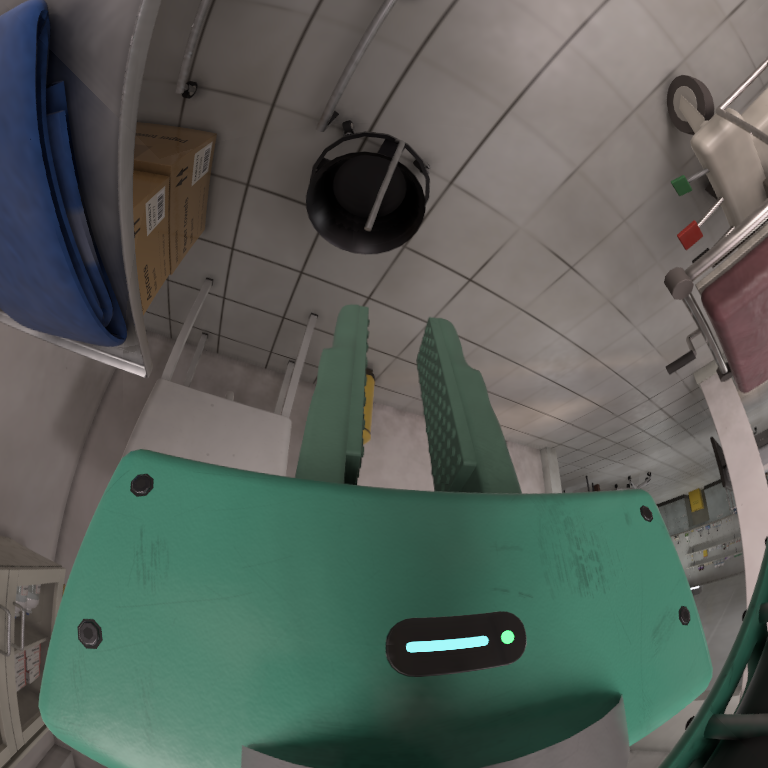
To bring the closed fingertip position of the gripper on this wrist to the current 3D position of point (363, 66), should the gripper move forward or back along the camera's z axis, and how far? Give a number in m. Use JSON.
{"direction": "forward", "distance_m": 0.448}

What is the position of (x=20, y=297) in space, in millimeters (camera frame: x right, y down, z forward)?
(-354, -84, 175)

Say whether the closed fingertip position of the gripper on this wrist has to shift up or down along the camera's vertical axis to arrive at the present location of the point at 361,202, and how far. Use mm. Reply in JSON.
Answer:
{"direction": "up", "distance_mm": 515}

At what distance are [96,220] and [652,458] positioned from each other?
14.687ft

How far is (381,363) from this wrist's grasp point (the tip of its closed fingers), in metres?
1.584

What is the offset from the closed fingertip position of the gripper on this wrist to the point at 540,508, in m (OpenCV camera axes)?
(0.023, 0.051, -0.093)

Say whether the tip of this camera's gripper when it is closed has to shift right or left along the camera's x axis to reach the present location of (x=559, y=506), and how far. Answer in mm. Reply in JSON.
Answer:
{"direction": "right", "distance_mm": 28}

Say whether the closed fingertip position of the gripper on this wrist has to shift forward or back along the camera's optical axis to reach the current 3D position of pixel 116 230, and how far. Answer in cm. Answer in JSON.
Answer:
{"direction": "forward", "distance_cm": 3.5}

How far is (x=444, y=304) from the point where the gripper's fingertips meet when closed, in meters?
1.266

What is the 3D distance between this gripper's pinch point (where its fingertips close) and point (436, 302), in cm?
125.5

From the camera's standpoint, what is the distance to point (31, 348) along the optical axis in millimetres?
619

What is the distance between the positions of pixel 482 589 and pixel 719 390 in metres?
2.517

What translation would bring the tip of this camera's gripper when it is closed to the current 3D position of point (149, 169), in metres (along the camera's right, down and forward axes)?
(-0.607, -0.523, 0.435)

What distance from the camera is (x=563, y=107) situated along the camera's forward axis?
61.3cm

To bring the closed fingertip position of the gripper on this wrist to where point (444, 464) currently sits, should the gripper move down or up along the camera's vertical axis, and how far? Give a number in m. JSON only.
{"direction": "down", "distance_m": 0.050}

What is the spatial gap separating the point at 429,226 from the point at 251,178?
62.3cm

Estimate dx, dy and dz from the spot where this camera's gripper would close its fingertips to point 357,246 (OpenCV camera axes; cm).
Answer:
(-8.1, -37.0, 76.5)

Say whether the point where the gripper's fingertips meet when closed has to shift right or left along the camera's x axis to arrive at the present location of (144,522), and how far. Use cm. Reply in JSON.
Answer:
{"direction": "left", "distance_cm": 3.8}

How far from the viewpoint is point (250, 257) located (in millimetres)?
1168

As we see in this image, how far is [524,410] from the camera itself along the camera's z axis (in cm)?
207.3
